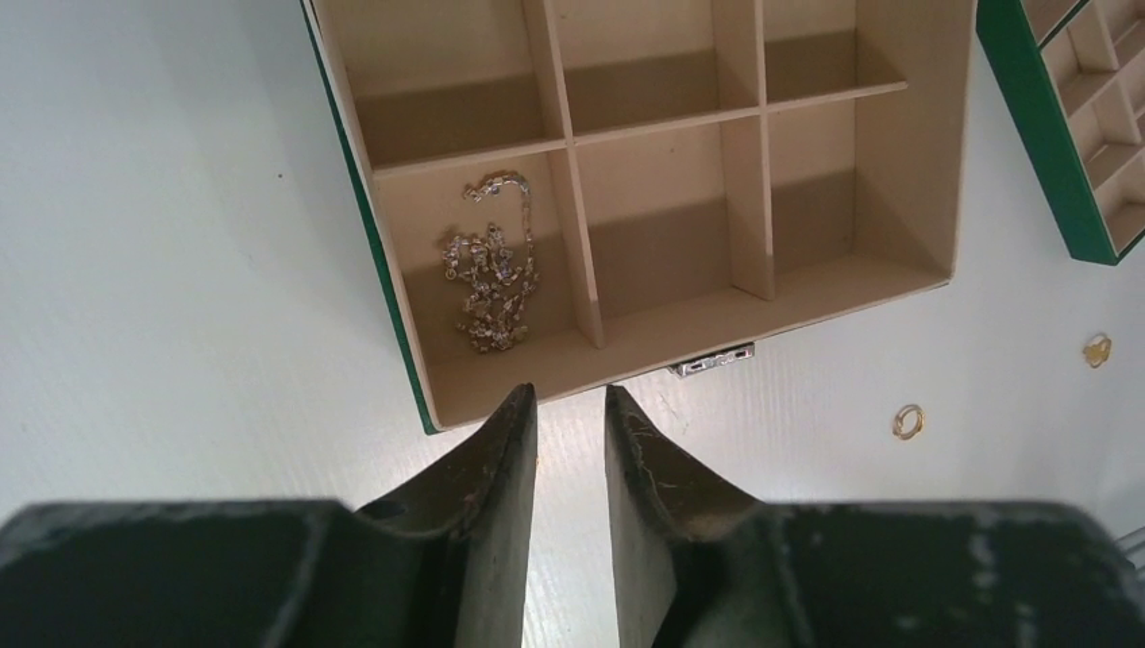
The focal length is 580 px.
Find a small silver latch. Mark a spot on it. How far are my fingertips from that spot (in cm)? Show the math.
Where the fingertips would meet: pixel (569, 395), depth ≈ 14.9 cm
Small silver latch: pixel (710, 361), depth ≈ 22.6 cm
Forward = object depth − fingertip depth = 22.6 − 14.9 = 7.7 cm
Right of the fingertips ≈ 5.4 cm
Down from the fingertips ≈ -0.4 cm
Total distance = √(forward² + right² + down²) = √(7.7² + 5.4² + (-0.4)²) = 9.4 cm
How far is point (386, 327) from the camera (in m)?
0.243
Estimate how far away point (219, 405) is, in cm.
23.2
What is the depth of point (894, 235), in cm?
26.7
